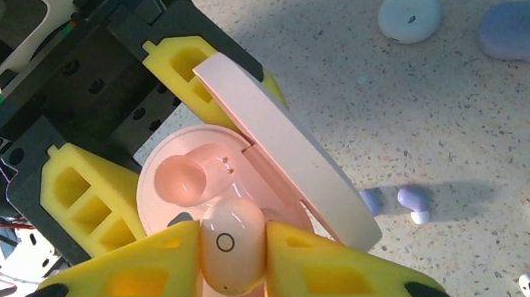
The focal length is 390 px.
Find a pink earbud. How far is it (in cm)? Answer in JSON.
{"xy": [233, 233], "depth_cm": 8.3}
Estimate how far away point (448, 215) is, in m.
0.28
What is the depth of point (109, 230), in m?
0.12
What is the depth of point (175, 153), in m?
0.12
